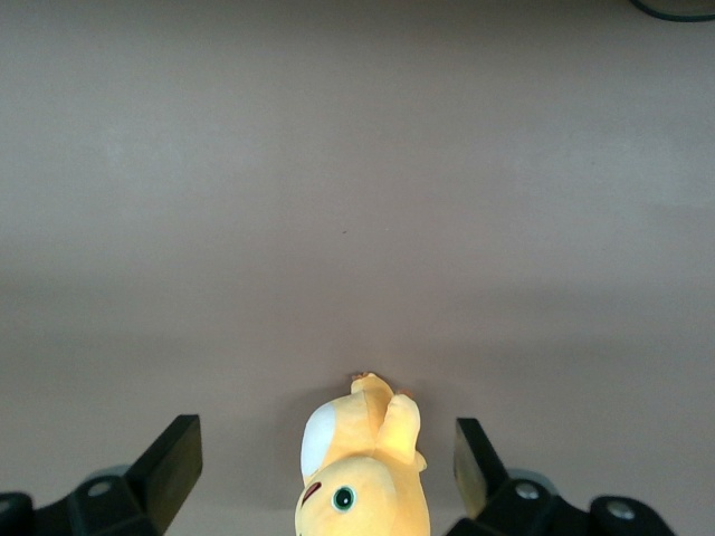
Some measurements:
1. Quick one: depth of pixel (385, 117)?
20.2 in.
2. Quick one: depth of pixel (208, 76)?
20.1 in.
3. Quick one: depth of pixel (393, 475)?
16.6 in.
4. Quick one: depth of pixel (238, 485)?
22.4 in.
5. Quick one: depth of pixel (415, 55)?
20.0 in.
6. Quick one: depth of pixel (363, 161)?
20.5 in.
